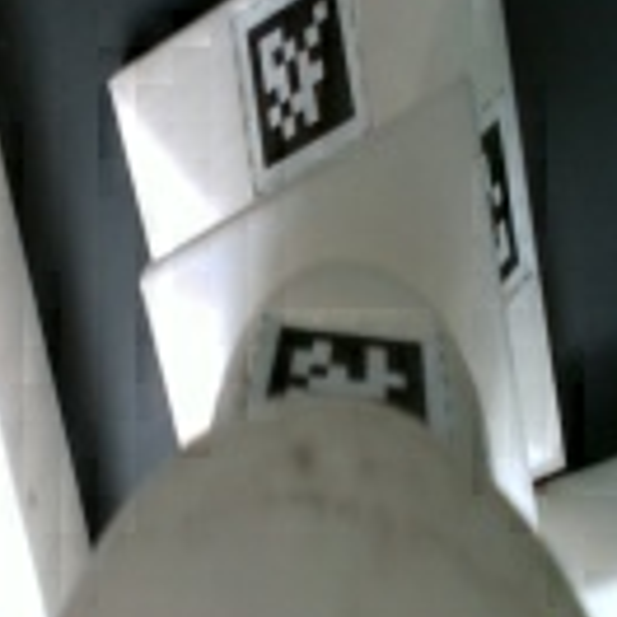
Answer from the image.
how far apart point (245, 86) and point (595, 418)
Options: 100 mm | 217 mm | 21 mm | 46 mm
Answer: 100 mm
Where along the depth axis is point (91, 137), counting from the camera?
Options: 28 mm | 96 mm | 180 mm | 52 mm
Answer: 180 mm
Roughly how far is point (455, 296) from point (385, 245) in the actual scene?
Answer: 13 mm
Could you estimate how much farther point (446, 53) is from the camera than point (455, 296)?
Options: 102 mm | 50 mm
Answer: 50 mm
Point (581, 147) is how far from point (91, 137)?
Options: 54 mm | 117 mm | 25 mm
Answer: 117 mm
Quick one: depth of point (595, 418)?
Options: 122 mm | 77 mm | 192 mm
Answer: 192 mm
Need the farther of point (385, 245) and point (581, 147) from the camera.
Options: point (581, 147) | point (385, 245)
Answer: point (581, 147)
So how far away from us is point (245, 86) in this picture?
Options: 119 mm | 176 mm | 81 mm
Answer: 176 mm
